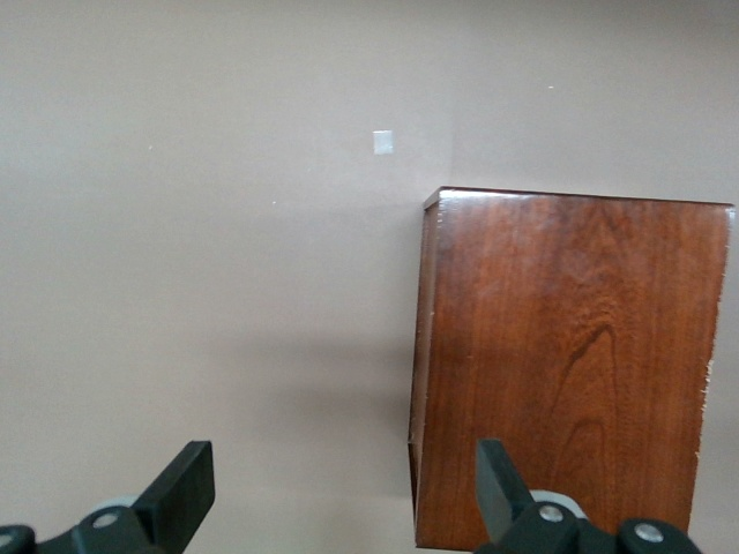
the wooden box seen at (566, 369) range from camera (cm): 40.4
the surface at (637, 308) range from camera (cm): 39.7
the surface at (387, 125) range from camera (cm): 58.5
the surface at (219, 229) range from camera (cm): 60.7
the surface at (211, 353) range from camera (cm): 62.6
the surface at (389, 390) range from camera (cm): 62.5
